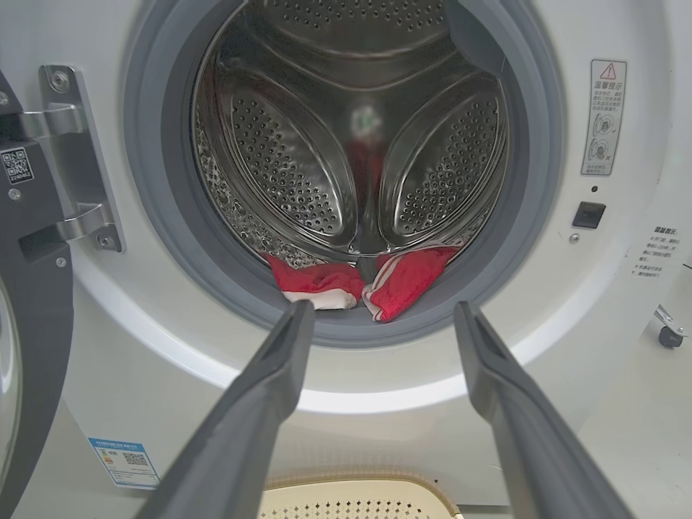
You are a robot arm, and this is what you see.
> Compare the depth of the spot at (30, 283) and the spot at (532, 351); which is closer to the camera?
Should be the spot at (30, 283).
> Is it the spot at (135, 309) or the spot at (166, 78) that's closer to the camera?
Going with the spot at (166, 78).
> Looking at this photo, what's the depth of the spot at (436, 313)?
It's about 30.9 centimetres away.
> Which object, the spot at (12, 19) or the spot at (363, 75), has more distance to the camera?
Looks like the spot at (363, 75).
